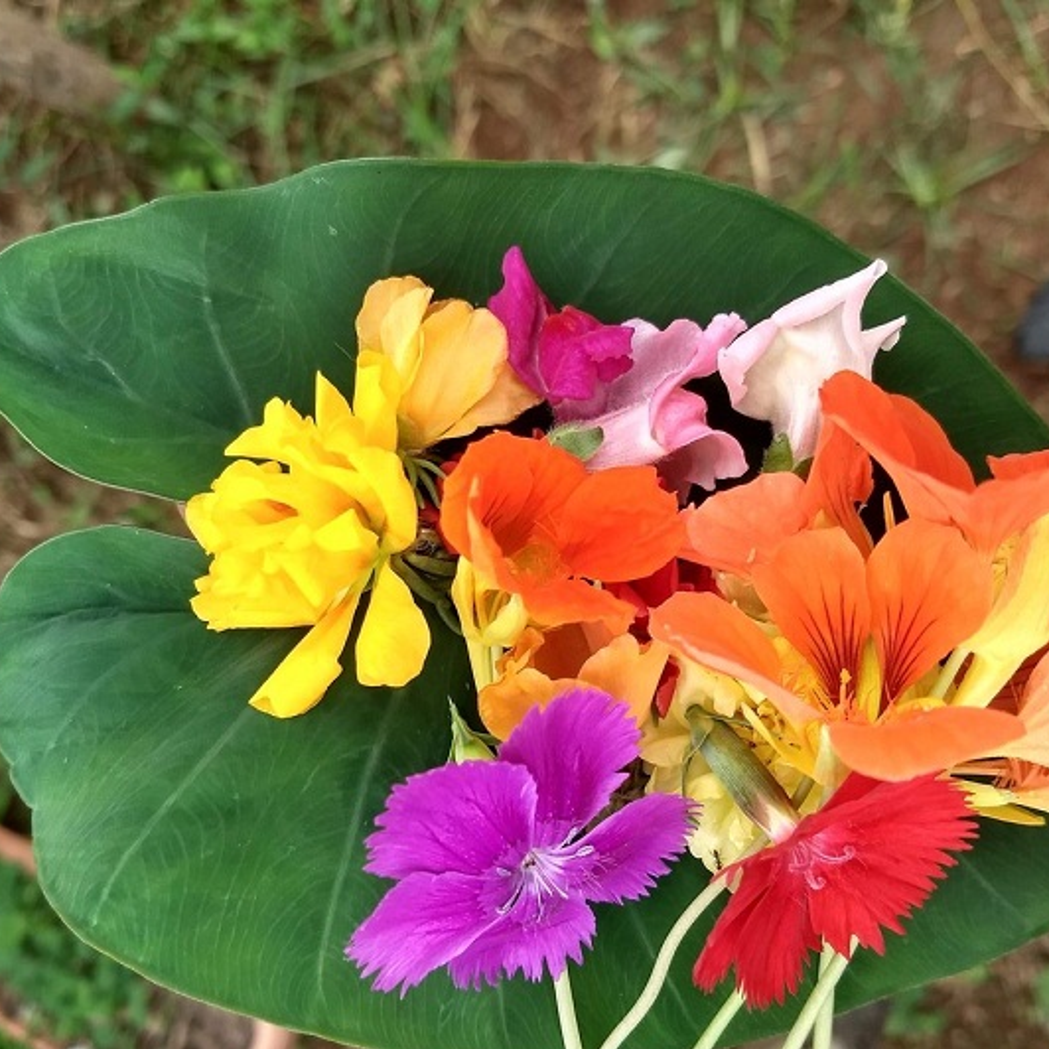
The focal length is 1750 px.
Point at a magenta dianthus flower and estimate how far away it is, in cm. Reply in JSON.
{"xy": [513, 852], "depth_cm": 28.1}
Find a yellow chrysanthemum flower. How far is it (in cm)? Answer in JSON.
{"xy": [316, 541], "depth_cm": 29.1}
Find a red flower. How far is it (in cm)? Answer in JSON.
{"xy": [835, 882], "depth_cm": 27.0}
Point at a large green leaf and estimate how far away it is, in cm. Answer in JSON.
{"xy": [304, 793], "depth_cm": 35.3}
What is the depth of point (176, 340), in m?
0.360
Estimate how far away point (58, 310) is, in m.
0.356
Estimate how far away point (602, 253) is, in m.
0.352
